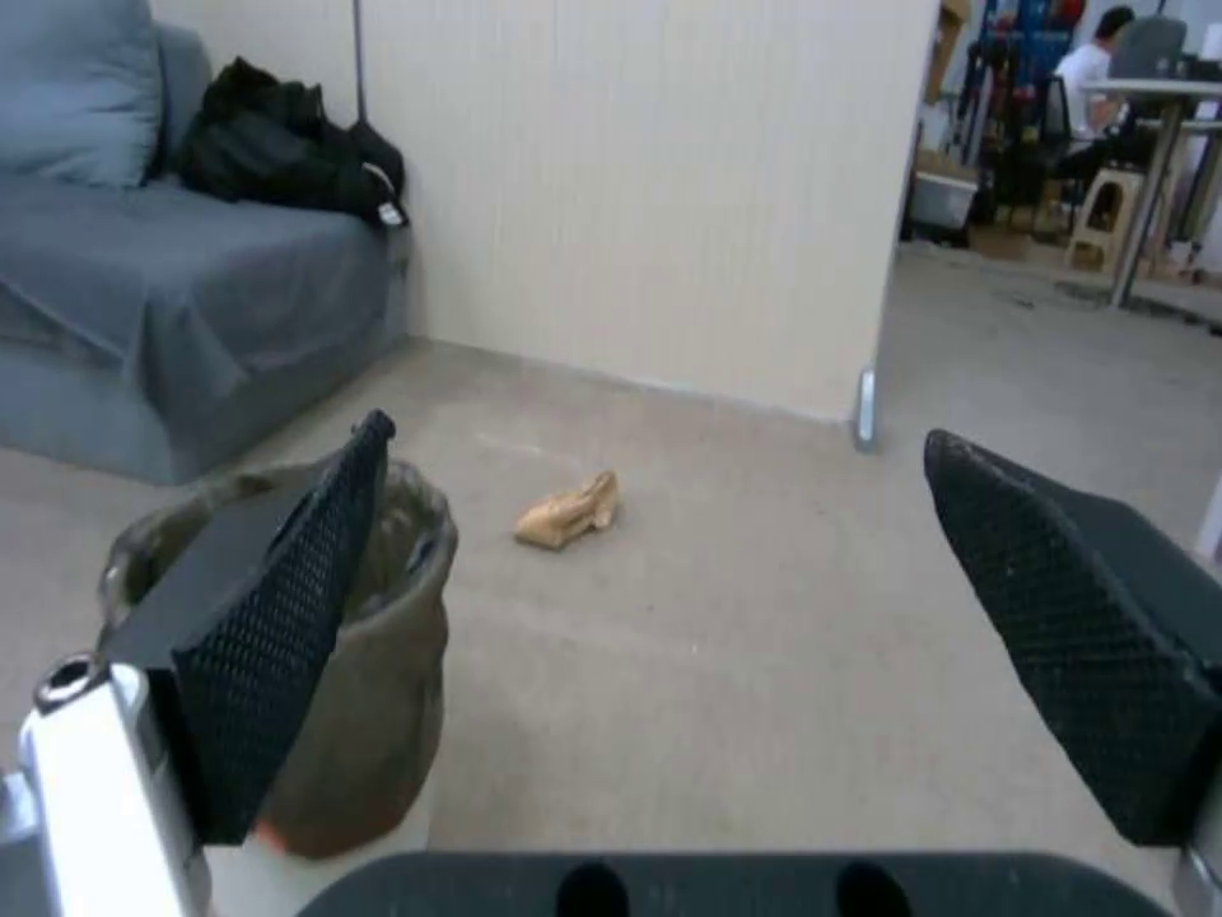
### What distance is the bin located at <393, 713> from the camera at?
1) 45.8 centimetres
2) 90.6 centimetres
1

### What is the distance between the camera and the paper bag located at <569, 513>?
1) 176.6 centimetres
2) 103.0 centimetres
2

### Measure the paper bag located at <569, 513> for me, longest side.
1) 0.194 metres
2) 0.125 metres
1

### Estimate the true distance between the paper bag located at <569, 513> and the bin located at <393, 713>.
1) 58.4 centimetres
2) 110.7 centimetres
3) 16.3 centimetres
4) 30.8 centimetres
1

